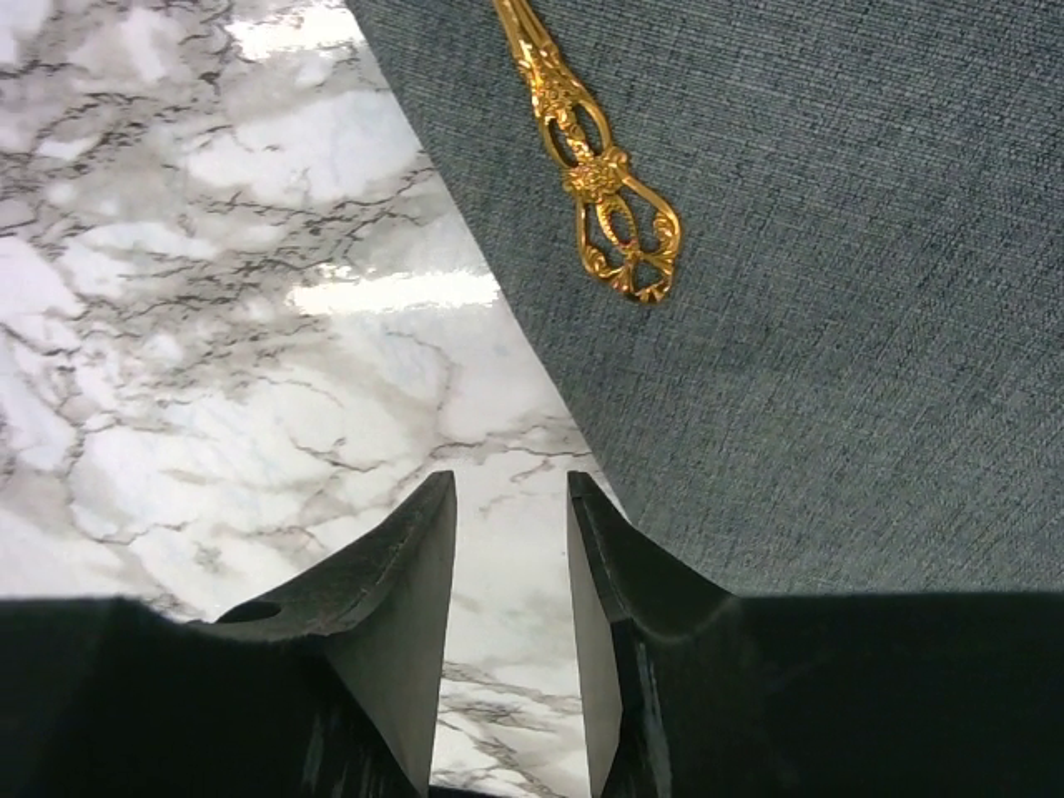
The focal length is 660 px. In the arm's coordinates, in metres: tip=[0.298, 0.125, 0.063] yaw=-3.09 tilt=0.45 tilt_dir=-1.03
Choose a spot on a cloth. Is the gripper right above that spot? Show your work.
Cloth: pixel (833, 416)
Where the gripper would land: (553, 391)
Offset right in the image ≈ 0.077 m
Offset up in the image ≈ 0.001 m
Image right, in the arm's axes = (cos(yaw), sin(yaw)) = (cos(-3.09), sin(-3.09)) = (-0.999, -0.052)
Image up, in the arm's axes = (-sin(yaw), cos(yaw)) = (0.052, -0.999)
Move = offset right · image right + offset up · image up = 0.077 · (-0.999, -0.052) + 0.001 · (0.052, -0.999) = (-0.077, -0.005) m
New position = tip + move = (0.298, 0.125) + (-0.077, -0.005) = (0.221, 0.120) m
Distance to move = √((-0.077)² + (-0.005)²) = 0.077 m
Lined up (within 0.02 m)? 0.077 ≥ 0.02, so no
